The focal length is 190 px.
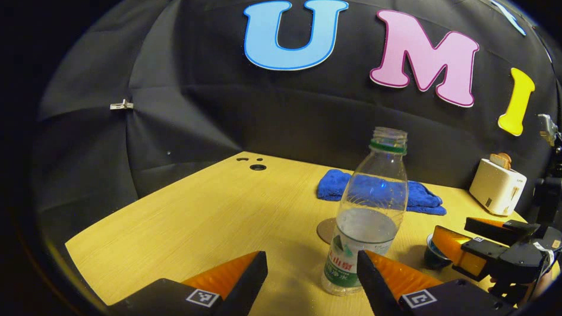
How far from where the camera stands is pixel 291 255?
254 mm

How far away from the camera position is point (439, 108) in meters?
0.408

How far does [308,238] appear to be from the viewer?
0.963ft

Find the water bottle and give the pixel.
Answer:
[368,211]

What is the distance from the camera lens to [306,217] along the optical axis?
355mm

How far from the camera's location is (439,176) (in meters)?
0.497

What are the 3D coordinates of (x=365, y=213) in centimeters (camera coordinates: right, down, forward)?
(6.7, 5.1, 13.6)

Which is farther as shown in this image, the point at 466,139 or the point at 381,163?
the point at 466,139

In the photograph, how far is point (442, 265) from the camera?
0.567 feet

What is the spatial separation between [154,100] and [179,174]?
1.085ft

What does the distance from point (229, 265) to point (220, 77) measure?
62.4cm

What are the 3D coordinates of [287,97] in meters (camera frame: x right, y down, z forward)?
(0.016, -0.205, 0.544)

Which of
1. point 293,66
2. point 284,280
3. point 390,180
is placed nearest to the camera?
point 390,180

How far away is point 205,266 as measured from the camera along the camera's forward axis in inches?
8.41

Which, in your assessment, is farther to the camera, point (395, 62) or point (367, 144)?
point (367, 144)

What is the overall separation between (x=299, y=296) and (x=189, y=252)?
17.7 cm

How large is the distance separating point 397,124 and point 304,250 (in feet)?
1.542

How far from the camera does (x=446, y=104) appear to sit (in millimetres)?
393
